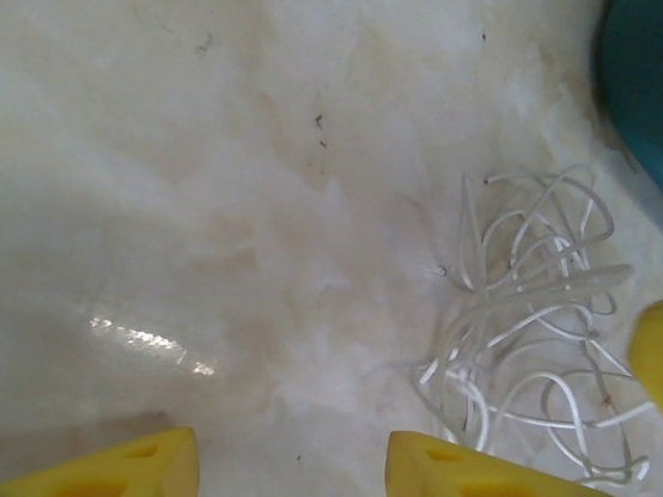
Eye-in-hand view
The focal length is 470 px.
**Question:** The teal bin seen at (638,64) is to the right of the end effector, true? Write 1 for yes and 0 for no.
**Answer:** 1

**Question:** Is the teal bin seen at (638,64) still farther away than 10 in along the line the tool tip is pointing? Write 1 for yes and 0 for no.
**Answer:** 0

**Question:** How far do you have to raise or lower the gripper, in its own frame, to point straight at the teal bin seen at (638,64) in inches?
**Answer:** To line the gripper up with the teal bin seen at (638,64) in its own frame, it must move 2.7 in up.

